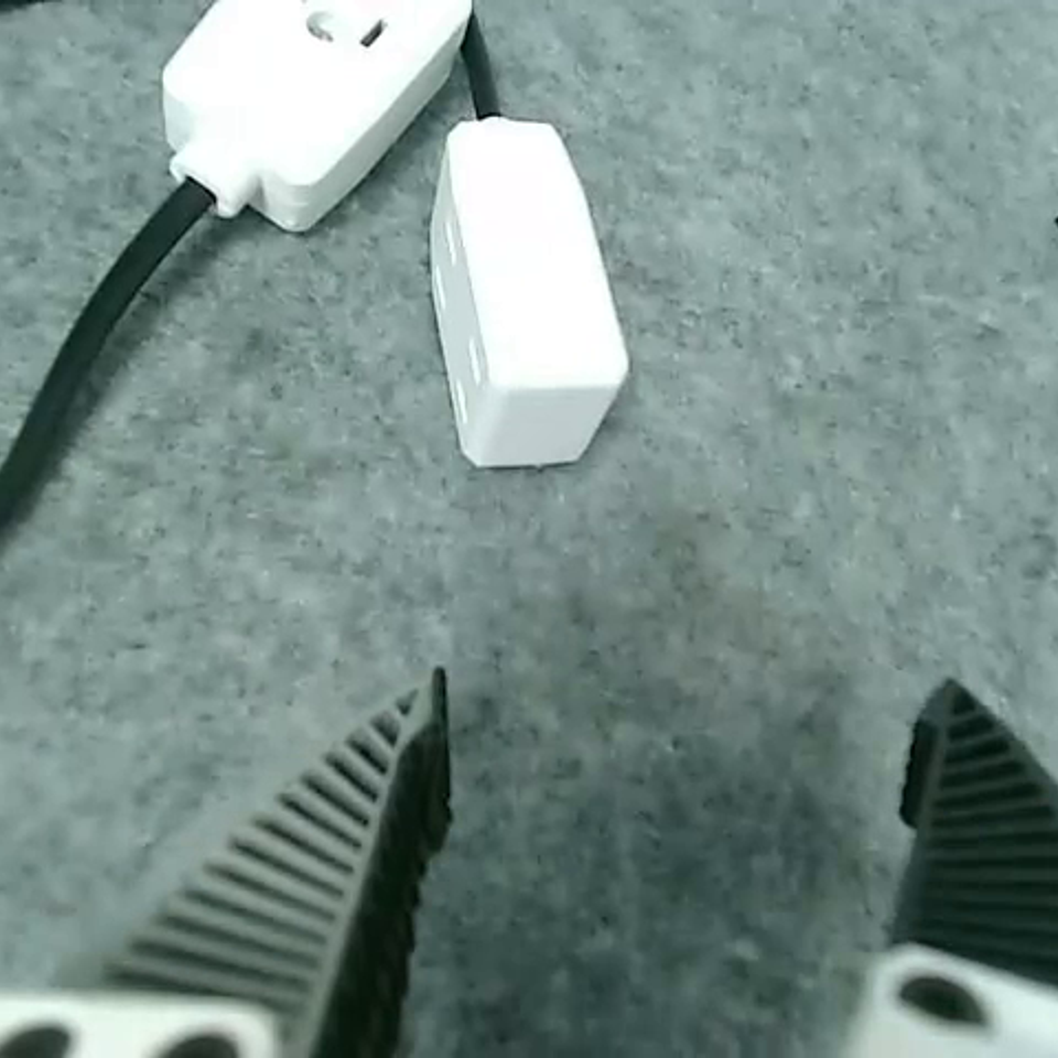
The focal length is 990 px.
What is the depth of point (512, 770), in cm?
15.3
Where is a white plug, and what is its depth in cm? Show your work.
Position in the image: (527, 320)
Opposite edges: (493, 120), (554, 460)
Size in the image = sqrt((554 - 493)^2 + (460 - 120)^2) = 345 px
Physical size: about 5.3 cm
Distance from the camera = focal length * physical size / size in the image = 990 * 5.3 / 345 = 15.2 cm
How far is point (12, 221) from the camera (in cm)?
14.9
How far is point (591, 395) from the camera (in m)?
0.146
